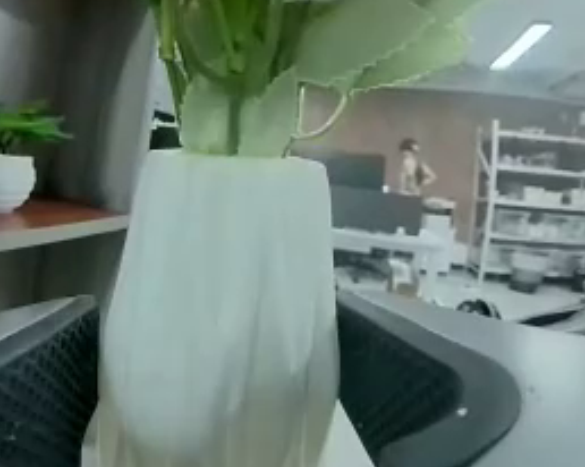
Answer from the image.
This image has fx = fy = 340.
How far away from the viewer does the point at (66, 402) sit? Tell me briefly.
Depth: 7.1 cm.
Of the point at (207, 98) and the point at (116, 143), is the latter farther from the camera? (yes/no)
yes
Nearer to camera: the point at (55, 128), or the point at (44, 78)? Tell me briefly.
The point at (55, 128) sits closer.
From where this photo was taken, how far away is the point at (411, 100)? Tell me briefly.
Close to 429.2 cm.
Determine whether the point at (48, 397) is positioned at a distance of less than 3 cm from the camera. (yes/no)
no
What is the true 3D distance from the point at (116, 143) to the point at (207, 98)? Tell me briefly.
I'd say 27.9 cm.
